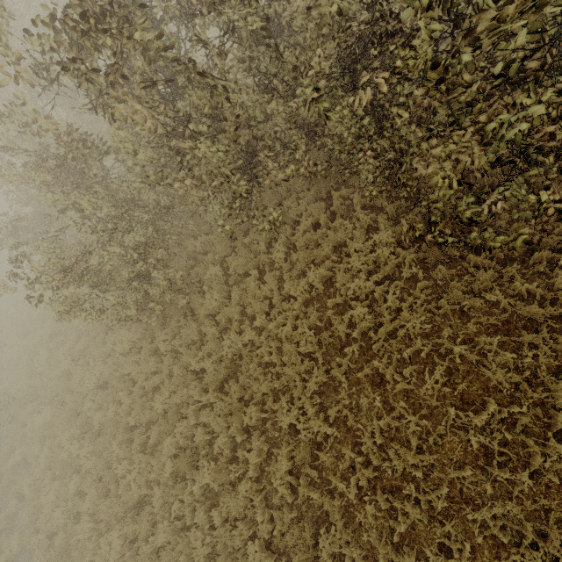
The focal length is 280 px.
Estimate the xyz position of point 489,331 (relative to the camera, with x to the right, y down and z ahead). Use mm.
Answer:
(3981, 964, 5363)

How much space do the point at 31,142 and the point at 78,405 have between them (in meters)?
10.8

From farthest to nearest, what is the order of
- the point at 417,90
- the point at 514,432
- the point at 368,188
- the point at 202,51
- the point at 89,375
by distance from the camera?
1. the point at 202,51
2. the point at 89,375
3. the point at 368,188
4. the point at 514,432
5. the point at 417,90

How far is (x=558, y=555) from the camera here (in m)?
3.90

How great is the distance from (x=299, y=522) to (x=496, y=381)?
188 inches

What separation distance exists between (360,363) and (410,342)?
3.84ft

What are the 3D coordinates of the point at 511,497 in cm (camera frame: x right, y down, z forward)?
(371, 349, 453)

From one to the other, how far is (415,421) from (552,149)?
195 inches

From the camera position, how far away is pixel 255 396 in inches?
272

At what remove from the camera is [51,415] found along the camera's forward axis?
35.1ft

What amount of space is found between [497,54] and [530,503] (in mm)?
6506

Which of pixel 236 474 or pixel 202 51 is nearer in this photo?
pixel 236 474

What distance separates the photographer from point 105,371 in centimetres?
1036

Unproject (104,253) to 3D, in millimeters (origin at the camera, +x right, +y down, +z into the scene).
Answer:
(-4484, -704, 7156)

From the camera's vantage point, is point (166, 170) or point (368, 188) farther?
point (166, 170)

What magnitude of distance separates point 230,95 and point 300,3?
6.98 ft

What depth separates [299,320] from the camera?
7270mm

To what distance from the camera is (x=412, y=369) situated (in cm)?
575

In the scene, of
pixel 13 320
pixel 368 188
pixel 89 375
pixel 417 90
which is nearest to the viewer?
pixel 417 90

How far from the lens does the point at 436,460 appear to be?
5.14 metres

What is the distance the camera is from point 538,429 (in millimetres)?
4449

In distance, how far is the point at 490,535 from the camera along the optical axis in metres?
4.49
